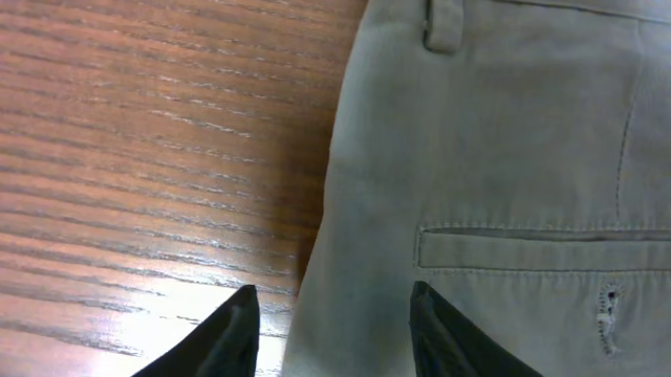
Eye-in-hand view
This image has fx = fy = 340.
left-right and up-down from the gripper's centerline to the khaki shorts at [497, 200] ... 2.3 inches to the right / 0.7 inches up.
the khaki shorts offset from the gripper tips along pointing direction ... 1.4 inches.
